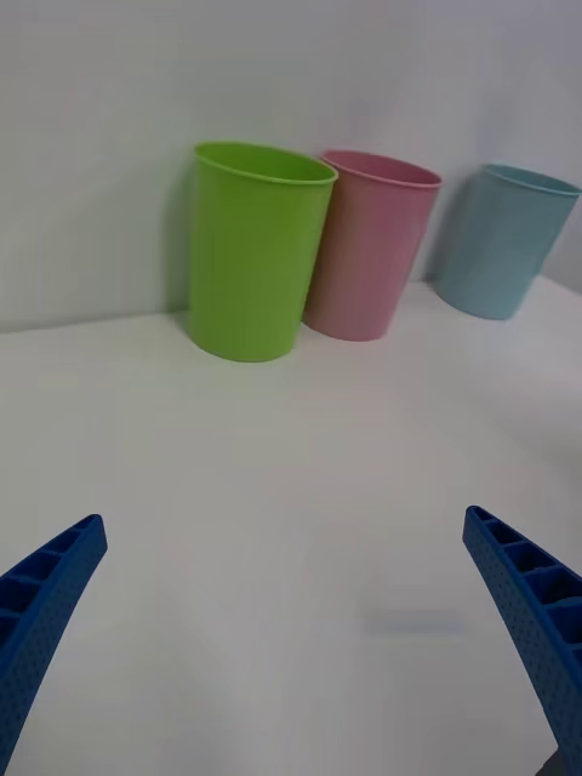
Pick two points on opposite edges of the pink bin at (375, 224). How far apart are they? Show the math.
Physical span ≈ 26.6 cm
Edges: (360, 340), (383, 157)
Span in pixels = √((383 − 360)² + (340 − 157)²) = 184 px
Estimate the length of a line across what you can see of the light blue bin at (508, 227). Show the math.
Physical span ≈ 26.7 cm
Edges: (464, 310), (533, 173)
Span in pixels = √((533 − 464)² + (310 − 173)²) = 153 px
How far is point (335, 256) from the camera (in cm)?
62.8
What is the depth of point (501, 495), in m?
0.468
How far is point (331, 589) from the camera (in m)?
0.355
